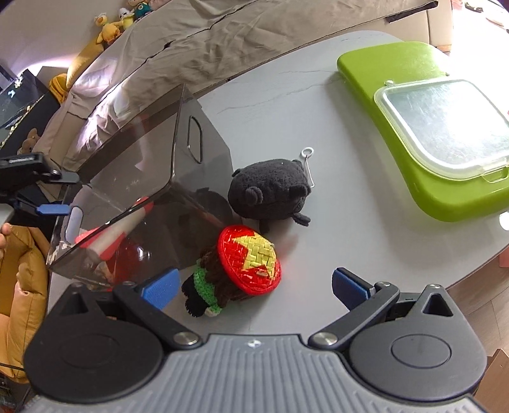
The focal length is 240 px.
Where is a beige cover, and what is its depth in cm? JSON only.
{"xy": [212, 40], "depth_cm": 76.9}
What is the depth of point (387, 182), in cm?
24.5
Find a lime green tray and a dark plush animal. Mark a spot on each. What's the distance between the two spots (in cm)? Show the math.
Lime green tray: at (401, 62), depth ≈ 28.4 cm
Dark plush animal: at (271, 190), depth ≈ 23.5 cm
Difference across the image ≈ 33.4 cm
Depth difference = 28.4 - 23.5 = 4.9 cm
Straight-line distance = sqrt(difference across the image^2 + depth difference^2) = sqrt(33.4^2 + 4.9^2) = 33.8 cm
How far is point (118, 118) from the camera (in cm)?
89.2
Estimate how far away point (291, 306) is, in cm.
23.2
